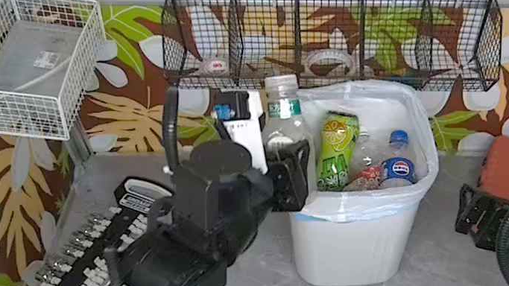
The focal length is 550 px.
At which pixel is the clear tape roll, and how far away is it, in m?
(322, 62), 0.998 m
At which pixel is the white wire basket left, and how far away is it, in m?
(21, 63), 0.863 m
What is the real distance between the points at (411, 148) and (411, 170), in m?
0.056
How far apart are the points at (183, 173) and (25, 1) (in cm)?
66.6
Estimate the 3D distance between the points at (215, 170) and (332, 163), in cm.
45.3
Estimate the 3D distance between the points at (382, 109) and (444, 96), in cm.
26.7
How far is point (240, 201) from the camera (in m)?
0.507
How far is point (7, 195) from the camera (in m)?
0.976
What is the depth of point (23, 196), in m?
1.028
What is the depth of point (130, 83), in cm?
111.1
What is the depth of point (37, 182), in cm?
107.7
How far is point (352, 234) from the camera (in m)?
0.881
